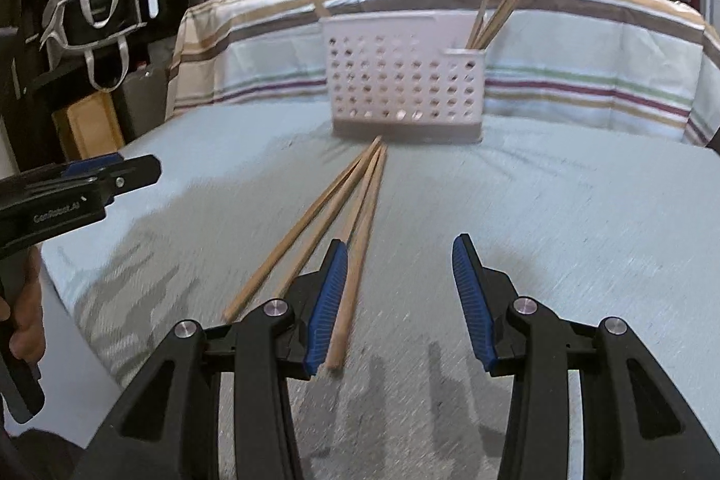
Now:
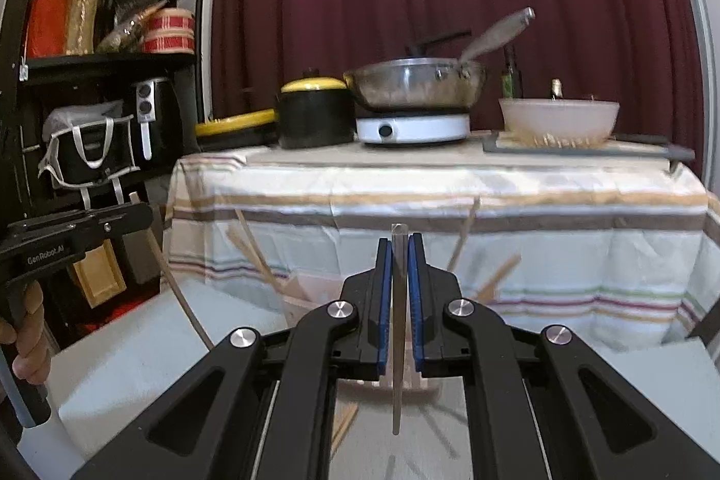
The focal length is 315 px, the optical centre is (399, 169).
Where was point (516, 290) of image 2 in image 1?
[538, 69]
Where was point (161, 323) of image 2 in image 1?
[170, 137]
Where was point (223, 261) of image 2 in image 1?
[235, 85]
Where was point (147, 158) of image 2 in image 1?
[154, 17]
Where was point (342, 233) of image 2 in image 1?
[370, 16]
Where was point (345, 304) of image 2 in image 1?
on the gripper
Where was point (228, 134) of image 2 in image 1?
out of view
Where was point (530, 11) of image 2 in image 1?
out of view
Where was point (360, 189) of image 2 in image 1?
out of view
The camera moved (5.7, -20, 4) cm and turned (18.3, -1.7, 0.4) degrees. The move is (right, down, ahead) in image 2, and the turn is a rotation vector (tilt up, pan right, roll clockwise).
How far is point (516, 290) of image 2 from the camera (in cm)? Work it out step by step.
In image 1: (538, 69)
Lens distortion: too large to triangulate
Depth ≈ 44.1 cm
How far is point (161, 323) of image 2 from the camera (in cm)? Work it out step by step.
In image 1: (170, 137)
Lens distortion: too large to triangulate
Depth ≈ 41.1 cm
